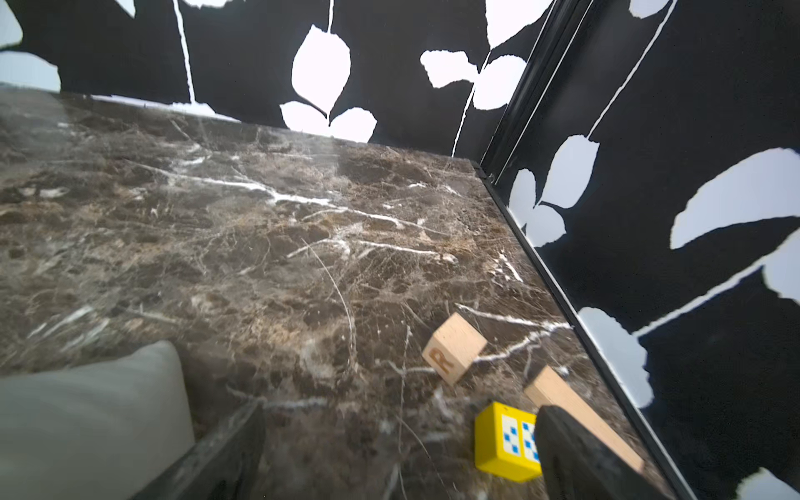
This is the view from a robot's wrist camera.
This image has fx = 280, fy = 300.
Is the lettered wooden cube less than 24 cm away from the gripper tips or not? Answer yes or no. -> Yes.
How much does the wrist need to advance for the fingertips to be even with the yellow block? -> 3.8 cm.
For alignment with the yellow block, how much vertical motion in the tool frame does the gripper need? -> Down by 7.2 cm.
Is the yellow block on the left or right of the gripper as seen in the photo? -> Right.
